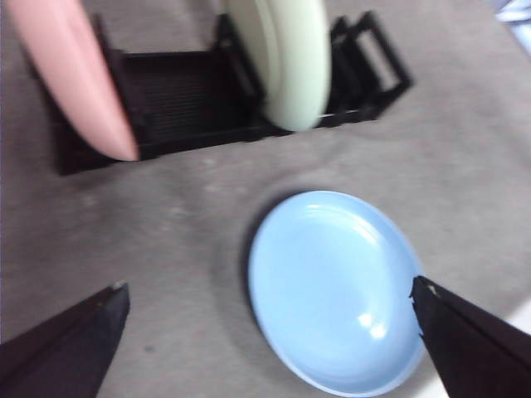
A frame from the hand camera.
Give the along-axis distance from the fingertip plane to the blue plate at [334, 269].
[a] 24 cm [b] 13 cm

a

How far left or right should I steer the arm to line up with the blue plate at [334, 269]?
[a] left by 7 cm [b] right by 7 cm

b

